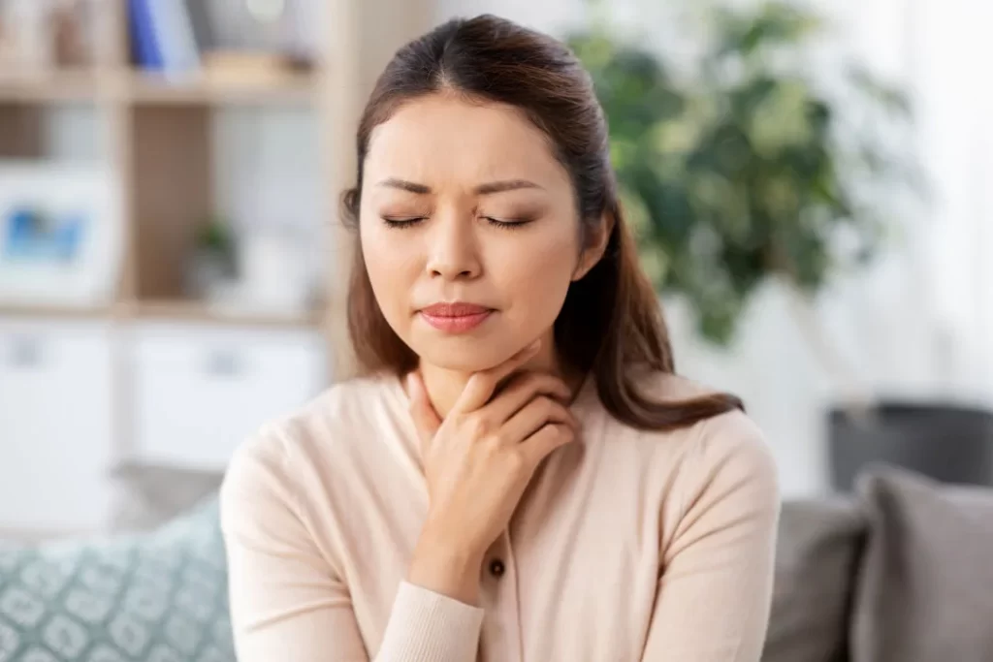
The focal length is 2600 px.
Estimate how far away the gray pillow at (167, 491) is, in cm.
210.4
